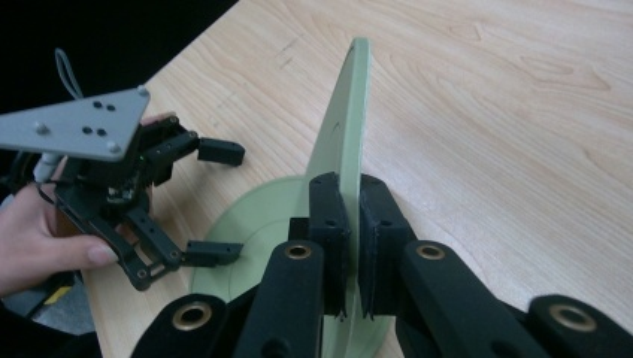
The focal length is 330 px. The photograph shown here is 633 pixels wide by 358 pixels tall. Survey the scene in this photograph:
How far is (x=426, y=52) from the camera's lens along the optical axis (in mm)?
286

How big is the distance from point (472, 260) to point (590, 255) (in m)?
0.06

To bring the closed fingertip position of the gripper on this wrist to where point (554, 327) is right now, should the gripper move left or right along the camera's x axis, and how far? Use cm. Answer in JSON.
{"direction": "right", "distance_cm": 3.0}

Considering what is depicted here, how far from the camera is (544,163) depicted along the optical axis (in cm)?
21.0

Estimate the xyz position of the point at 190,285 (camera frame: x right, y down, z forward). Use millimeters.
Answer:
(-98, 83, 252)

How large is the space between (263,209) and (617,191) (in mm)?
230

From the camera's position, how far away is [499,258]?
19.5cm

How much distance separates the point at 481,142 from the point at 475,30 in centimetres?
11.3

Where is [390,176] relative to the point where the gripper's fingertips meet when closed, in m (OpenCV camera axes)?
(0.047, -0.008, 0.133)

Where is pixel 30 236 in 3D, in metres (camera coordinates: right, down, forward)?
(-0.184, 0.037, 0.208)

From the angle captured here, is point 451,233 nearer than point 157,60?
Yes

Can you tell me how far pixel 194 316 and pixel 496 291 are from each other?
0.612 feet

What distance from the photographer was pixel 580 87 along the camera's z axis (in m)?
0.22

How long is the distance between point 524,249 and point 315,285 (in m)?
0.18

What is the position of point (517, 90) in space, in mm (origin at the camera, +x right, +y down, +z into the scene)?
(150, -66, 240)

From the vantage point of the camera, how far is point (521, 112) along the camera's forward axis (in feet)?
0.76

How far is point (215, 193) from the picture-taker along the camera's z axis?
30.2cm

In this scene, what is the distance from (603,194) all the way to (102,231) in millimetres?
304

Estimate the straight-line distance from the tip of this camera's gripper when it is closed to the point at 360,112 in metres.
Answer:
0.03

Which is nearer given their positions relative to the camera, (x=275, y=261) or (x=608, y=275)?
(x=275, y=261)

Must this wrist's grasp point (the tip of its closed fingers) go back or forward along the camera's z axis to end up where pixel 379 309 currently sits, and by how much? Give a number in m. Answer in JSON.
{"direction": "back", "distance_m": 0.032}

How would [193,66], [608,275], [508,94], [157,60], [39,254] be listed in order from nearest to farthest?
[608,275], [39,254], [508,94], [193,66], [157,60]

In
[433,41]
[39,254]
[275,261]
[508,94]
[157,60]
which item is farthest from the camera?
[157,60]

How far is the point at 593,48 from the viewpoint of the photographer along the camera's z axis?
23.3 centimetres

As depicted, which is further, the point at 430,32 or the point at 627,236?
the point at 430,32

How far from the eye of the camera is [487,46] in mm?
266

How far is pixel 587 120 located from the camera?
213mm
